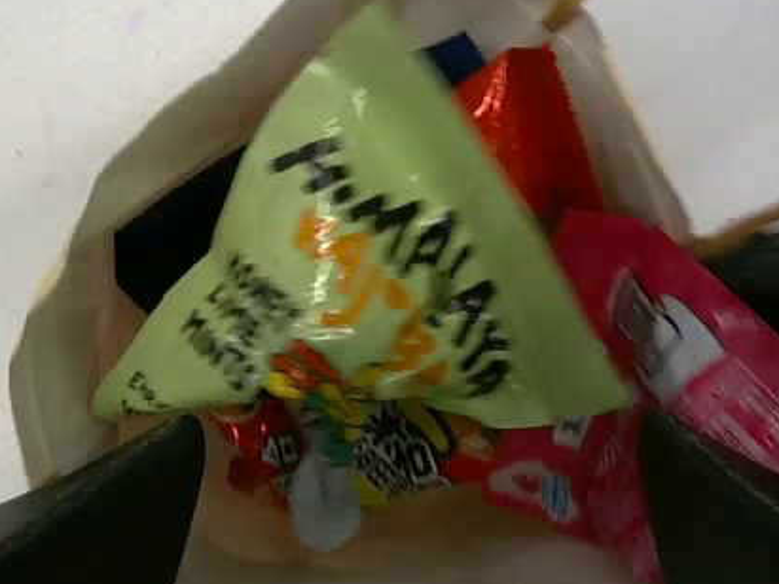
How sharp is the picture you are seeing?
It is somewhat blurry, with the printed lettering smeared.

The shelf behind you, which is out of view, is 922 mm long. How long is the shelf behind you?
The shelf behind me is 922 mm long.

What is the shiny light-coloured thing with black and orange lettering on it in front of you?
A green packet

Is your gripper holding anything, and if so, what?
Nothing that I can clearly see

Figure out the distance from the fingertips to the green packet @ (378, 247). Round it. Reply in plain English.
4 cm.

